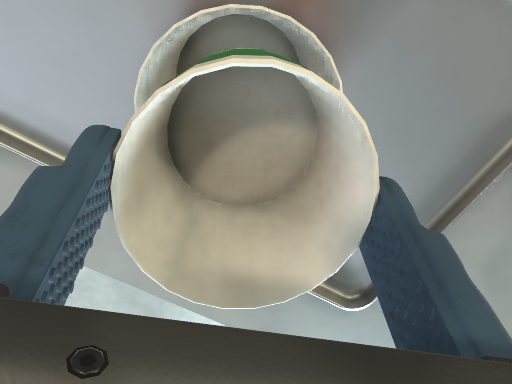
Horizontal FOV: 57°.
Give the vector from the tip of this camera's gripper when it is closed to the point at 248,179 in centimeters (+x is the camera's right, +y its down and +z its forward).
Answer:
(0.1, -0.1, 3.7)

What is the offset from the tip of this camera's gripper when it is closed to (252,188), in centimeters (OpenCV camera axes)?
(0.3, 0.3, 3.9)

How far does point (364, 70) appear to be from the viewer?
23.9cm

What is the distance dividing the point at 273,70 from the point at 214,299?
0.270ft

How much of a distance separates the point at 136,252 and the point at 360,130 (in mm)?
77

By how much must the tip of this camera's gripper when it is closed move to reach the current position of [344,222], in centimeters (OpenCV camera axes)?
(3.3, 1.4, 0.3)

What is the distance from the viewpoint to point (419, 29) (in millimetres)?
229

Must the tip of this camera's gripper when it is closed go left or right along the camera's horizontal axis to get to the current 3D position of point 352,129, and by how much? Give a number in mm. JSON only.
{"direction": "right", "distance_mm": 32}

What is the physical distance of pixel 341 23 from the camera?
8.91 inches

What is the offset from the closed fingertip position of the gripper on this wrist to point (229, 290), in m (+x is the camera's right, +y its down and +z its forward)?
(-0.005, 0.038, 0.012)

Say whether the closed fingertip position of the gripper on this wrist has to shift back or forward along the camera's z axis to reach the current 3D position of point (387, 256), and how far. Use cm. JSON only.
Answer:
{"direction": "back", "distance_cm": 2.5}

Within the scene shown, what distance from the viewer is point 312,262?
0.16 m

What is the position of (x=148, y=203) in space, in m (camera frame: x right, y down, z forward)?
(-0.037, 0.004, 0.161)

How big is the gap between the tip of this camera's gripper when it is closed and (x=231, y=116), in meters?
0.03

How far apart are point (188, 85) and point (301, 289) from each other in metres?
0.08

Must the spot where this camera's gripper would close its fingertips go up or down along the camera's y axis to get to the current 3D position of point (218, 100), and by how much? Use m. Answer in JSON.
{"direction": "up", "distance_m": 0.029}

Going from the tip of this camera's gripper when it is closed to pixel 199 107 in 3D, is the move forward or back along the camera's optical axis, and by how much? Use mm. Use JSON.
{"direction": "forward", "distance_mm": 20}

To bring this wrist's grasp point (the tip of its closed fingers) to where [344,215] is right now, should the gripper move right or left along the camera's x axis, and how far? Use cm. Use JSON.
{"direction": "right", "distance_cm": 3.3}

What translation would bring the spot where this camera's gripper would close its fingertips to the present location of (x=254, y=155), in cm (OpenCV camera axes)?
(0.3, -1.0, 3.1)

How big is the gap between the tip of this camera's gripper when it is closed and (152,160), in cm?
3.5
